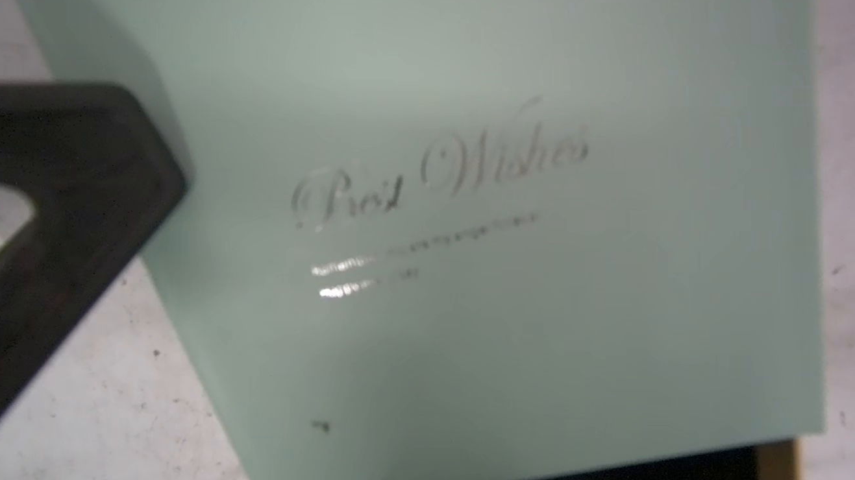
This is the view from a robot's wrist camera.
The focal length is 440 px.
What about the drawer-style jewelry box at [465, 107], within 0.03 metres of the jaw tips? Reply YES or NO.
NO.

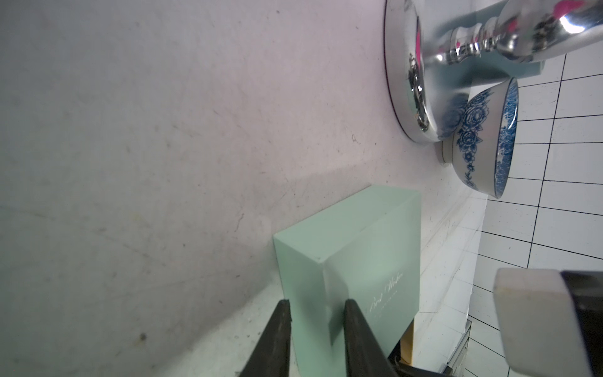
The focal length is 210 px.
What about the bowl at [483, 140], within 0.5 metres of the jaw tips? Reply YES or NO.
YES.

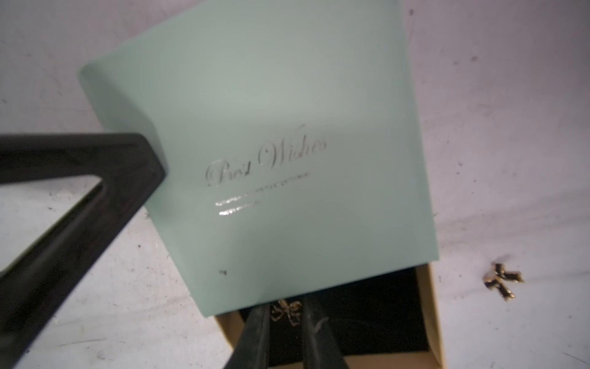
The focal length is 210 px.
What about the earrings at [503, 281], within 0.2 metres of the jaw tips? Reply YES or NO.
YES.

